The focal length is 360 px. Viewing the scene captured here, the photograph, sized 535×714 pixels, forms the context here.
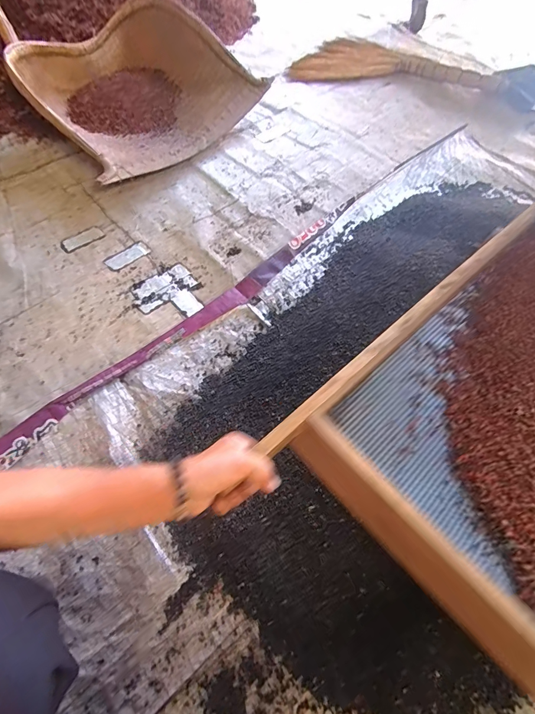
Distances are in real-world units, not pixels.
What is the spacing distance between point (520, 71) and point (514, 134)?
33.1 cm

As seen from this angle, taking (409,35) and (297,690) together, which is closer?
(297,690)

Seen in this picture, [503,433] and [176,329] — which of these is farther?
[176,329]

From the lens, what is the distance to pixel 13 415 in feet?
2.20

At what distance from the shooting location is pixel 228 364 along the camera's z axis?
29.86 inches

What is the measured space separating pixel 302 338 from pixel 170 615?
0.54 meters

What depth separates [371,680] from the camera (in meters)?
0.49

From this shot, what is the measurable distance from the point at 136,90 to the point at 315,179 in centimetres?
65.8

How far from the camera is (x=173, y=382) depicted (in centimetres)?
72.9

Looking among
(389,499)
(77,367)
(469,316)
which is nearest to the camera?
(389,499)

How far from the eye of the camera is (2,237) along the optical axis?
0.91 metres

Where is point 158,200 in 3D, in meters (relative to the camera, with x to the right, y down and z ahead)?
(-0.304, -0.434, 0.995)

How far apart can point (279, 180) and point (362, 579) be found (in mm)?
1021

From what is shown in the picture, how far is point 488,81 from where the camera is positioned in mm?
1266

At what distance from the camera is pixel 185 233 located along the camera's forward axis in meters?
0.95

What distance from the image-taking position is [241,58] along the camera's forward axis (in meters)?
1.35

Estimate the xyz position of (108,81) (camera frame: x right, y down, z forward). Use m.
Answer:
(-0.504, -0.869, 1.137)

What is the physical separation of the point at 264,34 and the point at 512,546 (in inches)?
74.89

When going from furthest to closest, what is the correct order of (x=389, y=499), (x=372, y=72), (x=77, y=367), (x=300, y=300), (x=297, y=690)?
(x=372, y=72) > (x=300, y=300) > (x=77, y=367) > (x=297, y=690) > (x=389, y=499)

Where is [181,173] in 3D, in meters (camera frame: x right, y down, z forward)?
(-0.255, -0.541, 1.063)

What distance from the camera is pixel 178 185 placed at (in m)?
1.04

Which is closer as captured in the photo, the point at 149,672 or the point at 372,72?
the point at 149,672

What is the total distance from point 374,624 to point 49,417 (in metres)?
0.66
